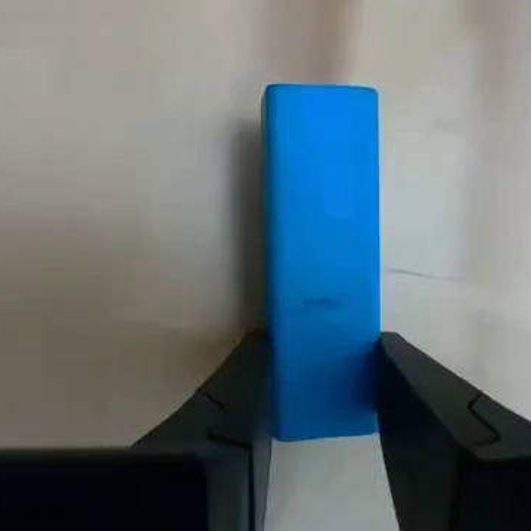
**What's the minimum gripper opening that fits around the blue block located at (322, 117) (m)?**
0.024 m

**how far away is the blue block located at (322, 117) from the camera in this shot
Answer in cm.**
9.7 cm

